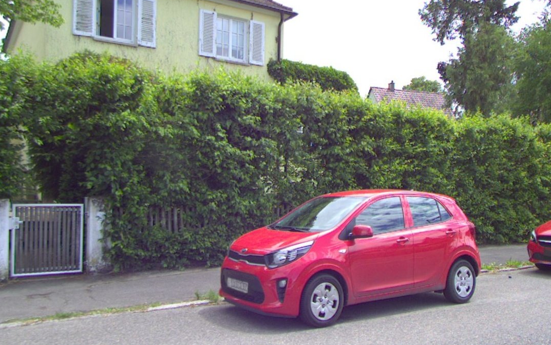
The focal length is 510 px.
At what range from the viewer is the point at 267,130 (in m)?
9.76

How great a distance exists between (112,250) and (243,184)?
8.97ft

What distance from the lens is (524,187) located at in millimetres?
13920

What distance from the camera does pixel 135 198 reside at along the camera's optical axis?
336 inches

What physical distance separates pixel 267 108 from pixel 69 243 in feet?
13.9

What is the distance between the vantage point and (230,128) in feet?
30.5

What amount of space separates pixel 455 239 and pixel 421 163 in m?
6.11

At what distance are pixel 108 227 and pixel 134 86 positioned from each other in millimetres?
2308

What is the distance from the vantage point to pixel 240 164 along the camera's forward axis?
9.46 meters

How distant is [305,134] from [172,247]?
352 centimetres

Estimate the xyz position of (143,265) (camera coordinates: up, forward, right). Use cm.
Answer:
(-153, 859, -226)

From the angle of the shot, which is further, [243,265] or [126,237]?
[126,237]

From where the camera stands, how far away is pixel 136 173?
854 centimetres

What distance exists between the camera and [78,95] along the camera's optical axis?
25.7 feet

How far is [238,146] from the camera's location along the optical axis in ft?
31.9

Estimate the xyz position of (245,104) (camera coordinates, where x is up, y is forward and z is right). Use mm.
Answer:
(1241, 9636, -582)

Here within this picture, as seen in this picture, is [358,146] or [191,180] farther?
[358,146]

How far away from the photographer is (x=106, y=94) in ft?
27.5

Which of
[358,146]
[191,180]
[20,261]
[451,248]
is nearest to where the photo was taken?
[451,248]

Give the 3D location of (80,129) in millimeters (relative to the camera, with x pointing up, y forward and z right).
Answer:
(708, 8575, -3325)

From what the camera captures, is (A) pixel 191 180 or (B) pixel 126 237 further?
(A) pixel 191 180

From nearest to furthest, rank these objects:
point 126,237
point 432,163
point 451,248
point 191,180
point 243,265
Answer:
1. point 243,265
2. point 451,248
3. point 126,237
4. point 191,180
5. point 432,163

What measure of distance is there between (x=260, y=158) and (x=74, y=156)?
3.40 metres
